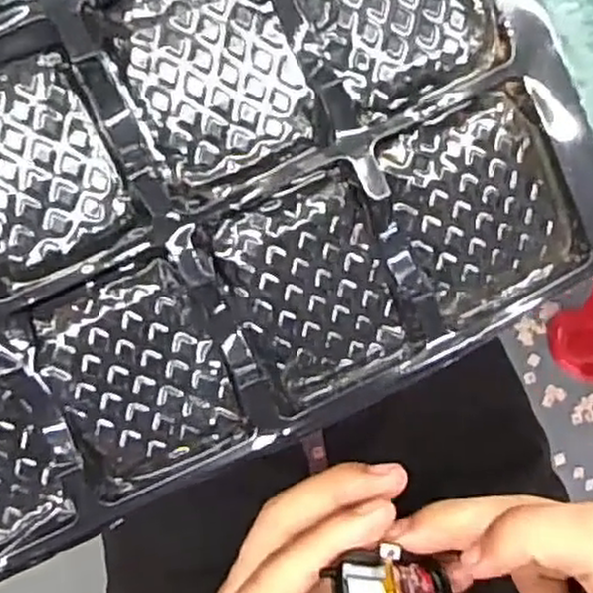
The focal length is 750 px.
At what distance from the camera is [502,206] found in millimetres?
203

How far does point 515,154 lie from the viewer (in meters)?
0.202

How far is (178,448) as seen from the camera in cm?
19.9

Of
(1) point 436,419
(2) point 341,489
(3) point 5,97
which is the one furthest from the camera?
(1) point 436,419

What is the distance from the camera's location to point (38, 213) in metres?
0.190

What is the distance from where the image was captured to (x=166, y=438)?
19.8cm

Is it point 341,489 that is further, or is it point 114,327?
point 341,489

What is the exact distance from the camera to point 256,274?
0.196 meters

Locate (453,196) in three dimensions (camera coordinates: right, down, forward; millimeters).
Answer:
(42, -26, 200)

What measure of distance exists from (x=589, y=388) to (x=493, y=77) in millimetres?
948

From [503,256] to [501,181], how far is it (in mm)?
20

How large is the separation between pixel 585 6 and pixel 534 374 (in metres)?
0.803

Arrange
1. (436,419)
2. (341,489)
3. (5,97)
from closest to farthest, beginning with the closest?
1. (5,97)
2. (341,489)
3. (436,419)

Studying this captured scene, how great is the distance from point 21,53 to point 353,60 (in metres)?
0.079

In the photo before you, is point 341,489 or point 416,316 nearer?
point 416,316

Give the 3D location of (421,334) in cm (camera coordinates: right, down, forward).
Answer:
(3.4, 1.1, 20.4)

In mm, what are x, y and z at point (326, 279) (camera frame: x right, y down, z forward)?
(8, -4, 199)

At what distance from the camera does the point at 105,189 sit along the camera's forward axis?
19.1 centimetres

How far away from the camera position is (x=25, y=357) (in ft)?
0.628

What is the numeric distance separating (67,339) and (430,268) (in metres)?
0.096

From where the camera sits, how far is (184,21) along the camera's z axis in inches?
7.46

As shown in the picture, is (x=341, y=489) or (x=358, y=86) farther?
(x=341, y=489)
